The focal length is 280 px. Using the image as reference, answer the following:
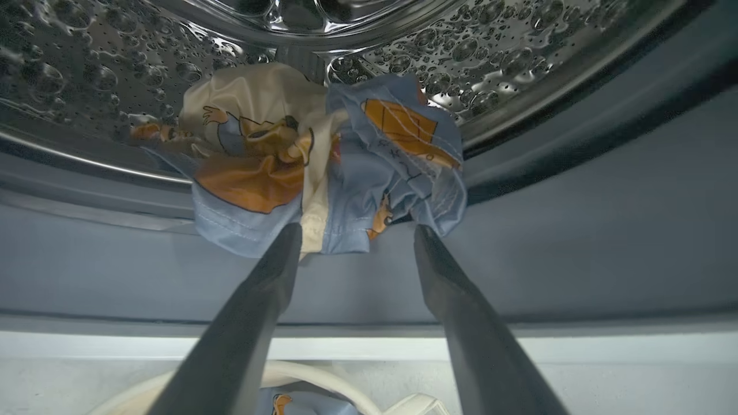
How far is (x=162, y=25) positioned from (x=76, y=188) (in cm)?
27.3

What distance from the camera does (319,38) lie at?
376 millimetres

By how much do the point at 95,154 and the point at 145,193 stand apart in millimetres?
33

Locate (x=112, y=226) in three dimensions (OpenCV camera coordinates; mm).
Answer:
(-152, 15, 160)

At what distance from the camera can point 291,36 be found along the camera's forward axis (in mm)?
380

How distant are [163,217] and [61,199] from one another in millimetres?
51

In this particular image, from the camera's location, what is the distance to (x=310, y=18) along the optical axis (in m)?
0.356

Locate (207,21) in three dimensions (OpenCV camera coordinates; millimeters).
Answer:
(-207, -232, 347)

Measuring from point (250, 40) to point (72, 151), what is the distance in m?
0.294

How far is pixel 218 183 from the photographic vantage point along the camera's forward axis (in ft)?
0.535

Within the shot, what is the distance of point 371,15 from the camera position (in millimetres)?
350

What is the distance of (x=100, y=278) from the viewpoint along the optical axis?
15.0 cm

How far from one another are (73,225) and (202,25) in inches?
12.33

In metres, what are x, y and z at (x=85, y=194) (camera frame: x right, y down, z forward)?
(-0.162, -0.004, 0.152)

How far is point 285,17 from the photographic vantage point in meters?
0.361

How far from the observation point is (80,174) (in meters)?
0.153

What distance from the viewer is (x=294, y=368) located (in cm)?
25.0
